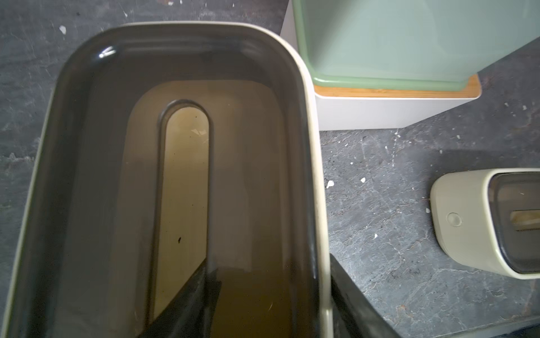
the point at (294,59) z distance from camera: 86 mm
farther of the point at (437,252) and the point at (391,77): The point at (437,252)
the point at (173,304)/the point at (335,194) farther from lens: The point at (335,194)
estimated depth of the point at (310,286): 70 mm
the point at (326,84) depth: 170 mm
